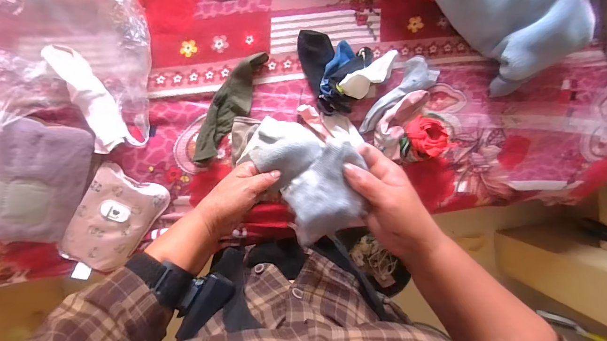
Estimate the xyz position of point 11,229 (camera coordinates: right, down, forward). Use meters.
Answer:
(-0.589, 0.119, 0.602)

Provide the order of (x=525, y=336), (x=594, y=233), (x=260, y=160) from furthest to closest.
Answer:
(x=594, y=233), (x=260, y=160), (x=525, y=336)

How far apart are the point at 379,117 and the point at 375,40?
0.188 m

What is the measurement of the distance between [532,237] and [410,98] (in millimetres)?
971

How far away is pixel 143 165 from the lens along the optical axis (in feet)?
2.233

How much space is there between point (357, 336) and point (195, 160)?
0.565 m

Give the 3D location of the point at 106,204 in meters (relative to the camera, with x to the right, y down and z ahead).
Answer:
(-0.431, 0.075, 0.653)

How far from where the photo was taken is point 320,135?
0.689 m

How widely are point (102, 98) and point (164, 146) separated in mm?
157

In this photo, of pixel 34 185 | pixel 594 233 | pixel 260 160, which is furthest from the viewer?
pixel 594 233

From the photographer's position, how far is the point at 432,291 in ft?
0.921

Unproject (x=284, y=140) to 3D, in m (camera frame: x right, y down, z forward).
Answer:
(-0.025, -0.039, 0.384)

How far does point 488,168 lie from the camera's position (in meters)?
0.768

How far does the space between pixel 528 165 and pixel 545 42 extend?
1.017 feet

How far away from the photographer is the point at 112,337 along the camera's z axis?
0.827 feet

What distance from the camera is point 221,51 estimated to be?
2.261 ft

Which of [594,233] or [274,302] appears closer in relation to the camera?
[274,302]

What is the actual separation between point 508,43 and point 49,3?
0.987 metres

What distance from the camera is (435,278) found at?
10.79 inches

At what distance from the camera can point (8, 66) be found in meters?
0.573

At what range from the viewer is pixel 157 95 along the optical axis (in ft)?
2.217

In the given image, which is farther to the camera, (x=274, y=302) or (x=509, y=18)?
(x=509, y=18)

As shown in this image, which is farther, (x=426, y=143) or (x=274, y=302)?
(x=426, y=143)
